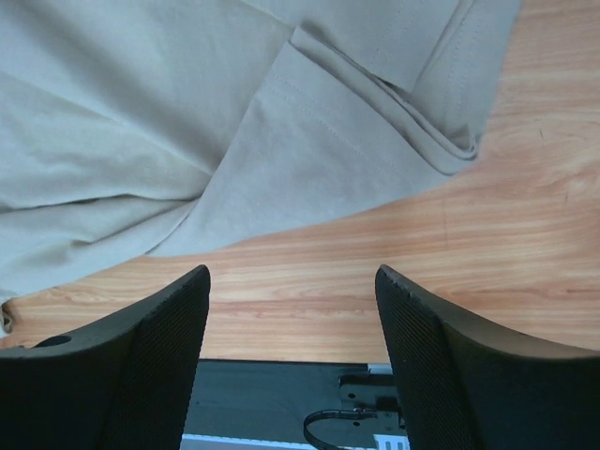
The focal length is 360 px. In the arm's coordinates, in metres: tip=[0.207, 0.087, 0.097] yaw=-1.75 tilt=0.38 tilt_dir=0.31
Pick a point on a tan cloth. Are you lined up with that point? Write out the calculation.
Tan cloth: at (180, 127)
Spot straight below the gripper: (319, 189)
Error right in the image ≈ -0.085 m
Error up in the image ≈ 0.034 m
Image right, in the arm's axes = (cos(yaw), sin(yaw)) = (cos(-1.75), sin(-1.75)) = (-0.178, -0.984)
Image up, in the arm's axes = (-sin(yaw), cos(yaw)) = (0.984, -0.178)
Move = error right × image right + error up × image up = -0.085 × (-0.178, -0.984) + 0.034 × (0.984, -0.178) = (0.049, 0.078) m
Target = tip + move = (0.207, 0.087) + (0.049, 0.078) = (0.256, 0.165) m
Length of the move = √(0.049² + 0.078²) = 0.092 m
Lined up (within 0.02 m)? 0.092 ≥ 0.02, so no
